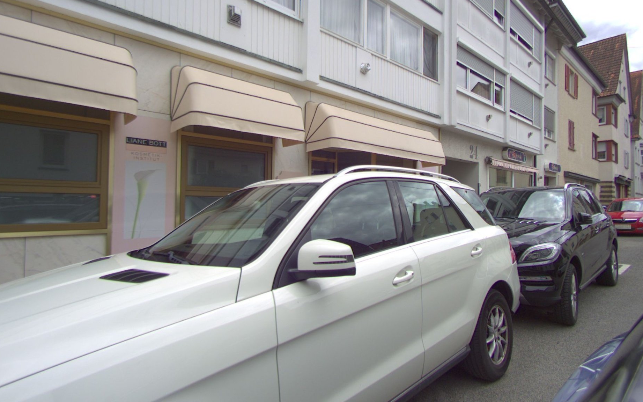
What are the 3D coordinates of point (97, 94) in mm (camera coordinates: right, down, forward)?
(-2363, -1086, 3579)

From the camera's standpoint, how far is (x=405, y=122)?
28.5 ft

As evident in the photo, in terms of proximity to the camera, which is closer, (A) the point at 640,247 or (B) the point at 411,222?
(B) the point at 411,222

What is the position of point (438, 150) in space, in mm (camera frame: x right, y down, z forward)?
(2765, -1153, 8223)

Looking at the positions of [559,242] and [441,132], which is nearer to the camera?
[559,242]

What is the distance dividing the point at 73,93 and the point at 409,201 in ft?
11.3

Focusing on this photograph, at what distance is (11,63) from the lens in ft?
10.3

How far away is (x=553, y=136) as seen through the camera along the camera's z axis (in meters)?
17.3

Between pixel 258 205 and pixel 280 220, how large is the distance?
1.01 metres

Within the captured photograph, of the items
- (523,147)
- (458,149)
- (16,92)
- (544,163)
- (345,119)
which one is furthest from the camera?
(544,163)

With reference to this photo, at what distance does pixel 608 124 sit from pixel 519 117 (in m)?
22.4

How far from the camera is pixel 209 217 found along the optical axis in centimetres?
288

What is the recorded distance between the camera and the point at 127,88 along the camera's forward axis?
12.5ft

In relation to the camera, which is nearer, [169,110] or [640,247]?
[169,110]

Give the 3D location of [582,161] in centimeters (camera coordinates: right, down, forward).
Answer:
(1530, -225, 2074)

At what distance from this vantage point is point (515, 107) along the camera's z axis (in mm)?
12675

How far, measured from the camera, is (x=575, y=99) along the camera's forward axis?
19.9 metres

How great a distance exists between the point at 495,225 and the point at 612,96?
34.0m

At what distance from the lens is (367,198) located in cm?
217

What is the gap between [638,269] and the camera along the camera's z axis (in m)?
7.40

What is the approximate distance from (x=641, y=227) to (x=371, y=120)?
46.2 feet

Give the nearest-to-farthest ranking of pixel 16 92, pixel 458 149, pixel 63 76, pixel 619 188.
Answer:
pixel 16 92
pixel 63 76
pixel 458 149
pixel 619 188

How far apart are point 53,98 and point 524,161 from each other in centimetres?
1561
